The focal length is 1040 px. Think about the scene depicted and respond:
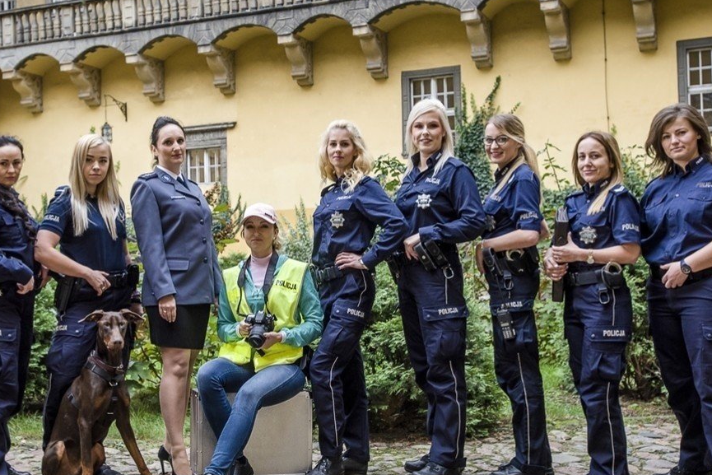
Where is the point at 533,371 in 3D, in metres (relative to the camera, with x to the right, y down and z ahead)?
(1.05, 0.80, 6.27)

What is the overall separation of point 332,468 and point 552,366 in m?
4.93

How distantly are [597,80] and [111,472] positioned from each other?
15283 millimetres

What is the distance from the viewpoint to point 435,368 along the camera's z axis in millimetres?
6262

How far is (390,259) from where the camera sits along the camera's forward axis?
6.40 metres

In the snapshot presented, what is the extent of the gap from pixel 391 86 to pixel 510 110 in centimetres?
257

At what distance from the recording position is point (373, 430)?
26.8ft

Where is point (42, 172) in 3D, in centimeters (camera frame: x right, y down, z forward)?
(-750, -156, 2427)

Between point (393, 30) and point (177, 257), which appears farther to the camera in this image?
point (393, 30)

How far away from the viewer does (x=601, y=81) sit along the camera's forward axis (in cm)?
1968

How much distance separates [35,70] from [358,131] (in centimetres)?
1897

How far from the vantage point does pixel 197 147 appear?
2300 centimetres

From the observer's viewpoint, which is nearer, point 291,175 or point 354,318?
point 354,318

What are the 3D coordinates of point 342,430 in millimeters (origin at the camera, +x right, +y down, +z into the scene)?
(-84, 1194, 6425)

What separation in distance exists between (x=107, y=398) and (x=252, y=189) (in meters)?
16.7

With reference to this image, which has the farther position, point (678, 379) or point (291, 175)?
point (291, 175)

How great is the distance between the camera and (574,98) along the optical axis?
19.9 m

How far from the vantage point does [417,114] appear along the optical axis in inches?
252

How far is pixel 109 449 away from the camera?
25.2 feet

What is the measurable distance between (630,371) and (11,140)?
606 cm

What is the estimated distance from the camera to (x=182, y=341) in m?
6.06
